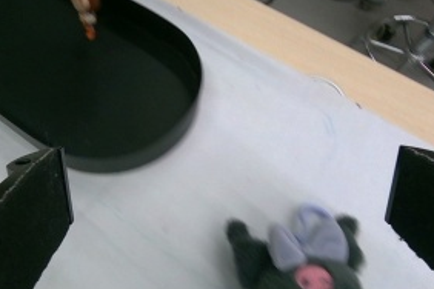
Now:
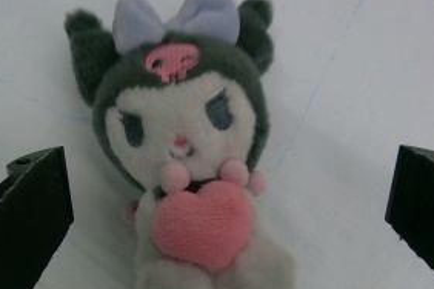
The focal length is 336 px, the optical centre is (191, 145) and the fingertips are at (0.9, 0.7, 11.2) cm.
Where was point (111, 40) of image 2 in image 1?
[266, 252]
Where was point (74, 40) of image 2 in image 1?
[236, 244]
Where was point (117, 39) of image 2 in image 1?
[276, 258]
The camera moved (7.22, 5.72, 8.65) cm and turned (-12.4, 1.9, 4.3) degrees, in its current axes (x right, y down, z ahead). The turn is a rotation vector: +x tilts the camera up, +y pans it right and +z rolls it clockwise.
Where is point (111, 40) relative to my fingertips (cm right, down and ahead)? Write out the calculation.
Same point in image 1: (266, 252)
Lens distortion: small
Corrected for the turn = (266, 252) rotated by (12.4, -1.9, -4.3) degrees = (256, 170)
Parallax in x = 256 - 111 = 145 px
Pixels from centre = 256 - 191 = 65 px
Depth = (focal length * move right - pixels from centre * move ahead) / parallax = (336 * 7.22 - 65 * 8.65) / 145 = (2425.92 - 562.25) / 145 = 1863.67 / 145 = 12.9 cm
Right of the camera = (x - centre x) * depth / focal length = (111 - 191) * 12.9 / 336 = -3.1 cm
Down from the camera = (y - centre y) * depth / focal length = (40 - 145) * 12.9 / 336 = -4.0 cm
From the fingertips = (right, down, depth) - fingertips = (-3.1, -4.0, 12.9) - (0.9, 0.7, 11.2) = (-4.0, -4.7, 1.7) cm
Between the fingers? no
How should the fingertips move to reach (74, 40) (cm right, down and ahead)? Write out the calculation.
Same point in image 1: (236, 244)
Lens distortion: small
Corrected for the turn = (236, 244) rotated by (12.4, -1.9, -4.3) degrees = (228, 165)
Parallax in x = 228 - 74 = 154 px
Pixels from centre = 228 - 191 = 37 px
Depth = (focal length * move right - pixels from centre * move ahead) / parallax = (336 * 7.22 - 37 * 8.65) / 154 = (2425.92 - 320.05) / 154 = 2105.87 / 154 = 13.7 cm
Right of the camera = (x - centre x) * depth / focal length = (74 - 191) * 13.7 / 336 = -4.8 cm
Down from the camera = (y - centre y) * depth / focal length = (40 - 145) * 13.7 / 336 = -4.3 cm
From the fingertips = (right, down, depth) - fingertips = (-4.8, -4.3, 13.7) - (0.9, 0.7, 11.2) = (-5.7, -5.0, 2.5) cm
Between the fingers? no
